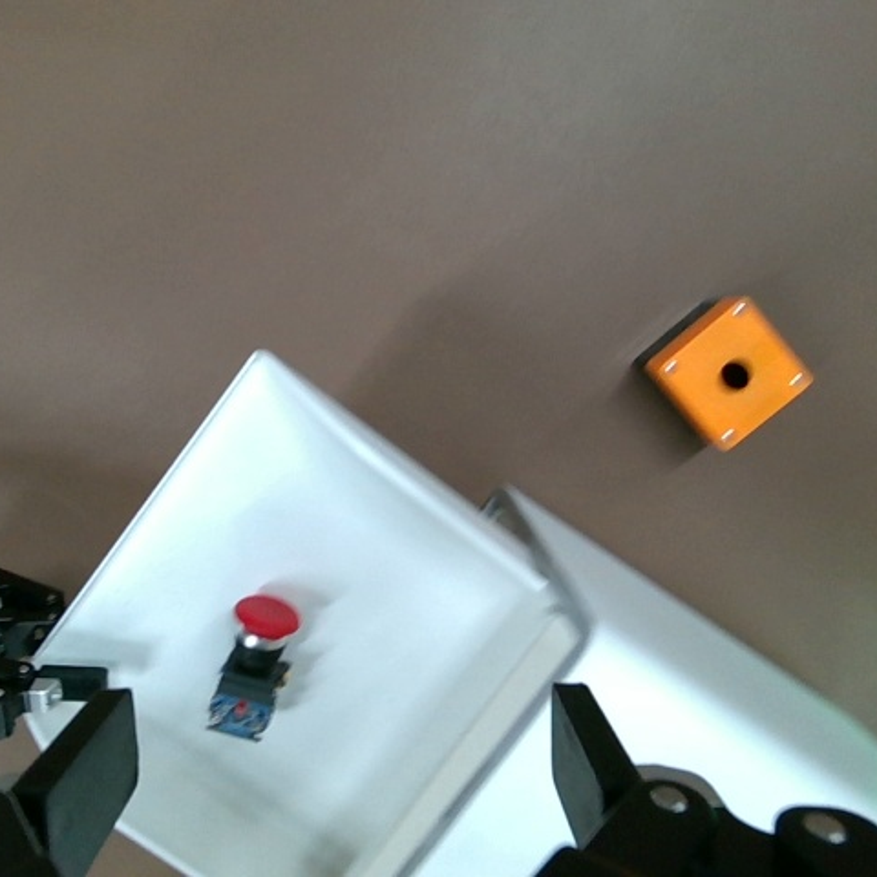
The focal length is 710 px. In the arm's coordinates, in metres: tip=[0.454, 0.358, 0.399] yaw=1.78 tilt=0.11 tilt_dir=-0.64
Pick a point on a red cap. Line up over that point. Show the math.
Red cap: at (265, 616)
Going straight down, the gripper lands at: (397, 483)
Error right in the image ≈ -0.080 m
Error up in the image ≈ -0.087 m
Image right, in the arm's axes = (cos(yaw), sin(yaw)) = (cos(1.78), sin(1.78)) = (-0.208, 0.978)
Image up, in the arm's axes = (-sin(yaw), cos(yaw)) = (-0.978, -0.208)
Move = error right × image right + error up × image up = -0.080 × (-0.208, 0.978) + (-0.087) × (-0.978, -0.208) = (0.102, -0.060) m
New position = tip + move = (0.454, 0.358) + (0.102, -0.060) = (0.556, 0.298) m
Distance to move = √(0.102² + (-0.060)²) = 0.118 m
Already lined up (within 0.02 m)? 0.118 ≥ 0.02, so no
